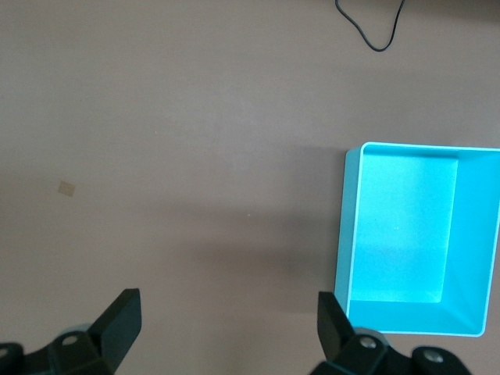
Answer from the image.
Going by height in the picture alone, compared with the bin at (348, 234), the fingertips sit lower.
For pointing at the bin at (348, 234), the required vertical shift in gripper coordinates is down.
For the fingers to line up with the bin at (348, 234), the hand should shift 18 cm to the right.
